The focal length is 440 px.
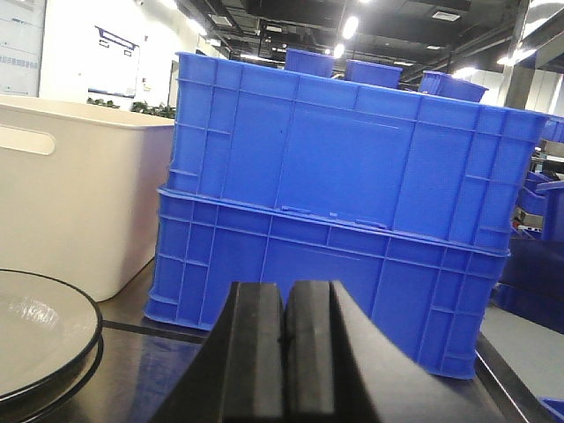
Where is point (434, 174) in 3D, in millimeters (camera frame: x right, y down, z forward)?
(171, -25, 497)

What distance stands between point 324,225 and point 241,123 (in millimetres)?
151

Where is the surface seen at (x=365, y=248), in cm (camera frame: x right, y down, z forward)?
(9.7, 6.0, 51.2)

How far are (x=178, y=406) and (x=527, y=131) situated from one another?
1.685 feet

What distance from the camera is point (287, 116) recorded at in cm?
49.5

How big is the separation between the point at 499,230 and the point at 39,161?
533 millimetres

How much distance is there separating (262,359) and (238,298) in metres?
0.022

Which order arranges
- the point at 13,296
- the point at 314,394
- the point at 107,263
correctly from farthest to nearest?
1. the point at 107,263
2. the point at 13,296
3. the point at 314,394

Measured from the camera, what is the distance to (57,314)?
0.409 m

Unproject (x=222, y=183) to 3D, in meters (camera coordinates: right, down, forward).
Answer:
(-0.070, -0.016, 0.510)

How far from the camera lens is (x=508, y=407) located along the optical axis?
0.490 meters

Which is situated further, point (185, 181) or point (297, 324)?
point (185, 181)

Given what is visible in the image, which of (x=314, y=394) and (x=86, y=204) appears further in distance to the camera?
(x=86, y=204)

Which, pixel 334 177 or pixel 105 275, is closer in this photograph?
pixel 334 177

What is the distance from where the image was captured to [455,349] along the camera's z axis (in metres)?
0.528

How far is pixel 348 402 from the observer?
0.073 meters

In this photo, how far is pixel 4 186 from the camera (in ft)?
1.694

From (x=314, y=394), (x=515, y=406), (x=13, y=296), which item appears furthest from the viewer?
(x=515, y=406)

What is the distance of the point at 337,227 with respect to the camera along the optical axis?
20.04 inches

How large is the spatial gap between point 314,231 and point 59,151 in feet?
1.005

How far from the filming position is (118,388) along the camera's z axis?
0.414m

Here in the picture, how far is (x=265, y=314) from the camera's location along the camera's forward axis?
9.6 cm

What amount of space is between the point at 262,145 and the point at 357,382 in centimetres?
44.0
